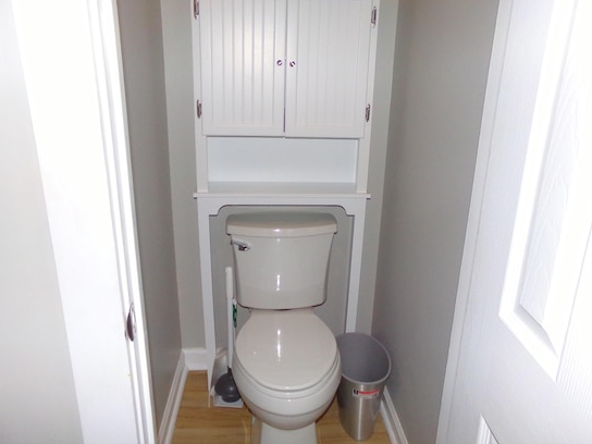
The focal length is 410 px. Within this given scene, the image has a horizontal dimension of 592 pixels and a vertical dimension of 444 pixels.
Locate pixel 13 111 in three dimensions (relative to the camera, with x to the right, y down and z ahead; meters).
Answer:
(-0.41, -0.16, 0.60)

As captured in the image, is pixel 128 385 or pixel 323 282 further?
pixel 323 282

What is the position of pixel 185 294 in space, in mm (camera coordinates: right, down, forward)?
(-520, 340, 1946)

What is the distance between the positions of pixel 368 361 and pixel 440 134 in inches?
43.1

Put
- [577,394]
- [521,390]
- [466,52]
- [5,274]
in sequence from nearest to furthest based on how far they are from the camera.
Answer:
[577,394]
[521,390]
[5,274]
[466,52]

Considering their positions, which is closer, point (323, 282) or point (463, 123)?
point (463, 123)

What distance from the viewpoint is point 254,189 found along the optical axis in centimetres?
170

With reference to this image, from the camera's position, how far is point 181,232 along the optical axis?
6.04 feet

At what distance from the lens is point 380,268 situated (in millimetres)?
1880

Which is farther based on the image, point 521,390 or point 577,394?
point 521,390

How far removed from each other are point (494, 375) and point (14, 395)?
2.70 ft

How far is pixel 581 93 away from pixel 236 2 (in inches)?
51.5

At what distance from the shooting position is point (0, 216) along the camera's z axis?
645 millimetres

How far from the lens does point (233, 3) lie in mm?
1451

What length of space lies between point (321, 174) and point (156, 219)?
0.73 metres

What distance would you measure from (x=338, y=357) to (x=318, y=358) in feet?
0.33

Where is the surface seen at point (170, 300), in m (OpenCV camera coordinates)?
(-0.54, 0.34, 1.78)

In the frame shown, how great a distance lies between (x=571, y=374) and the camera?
1.49 ft

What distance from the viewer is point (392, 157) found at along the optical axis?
1694mm

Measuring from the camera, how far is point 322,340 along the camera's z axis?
1.56m

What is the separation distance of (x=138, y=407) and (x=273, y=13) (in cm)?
133

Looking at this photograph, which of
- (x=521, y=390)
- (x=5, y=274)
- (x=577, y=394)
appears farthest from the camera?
(x=5, y=274)

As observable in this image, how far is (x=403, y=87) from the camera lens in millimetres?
1551
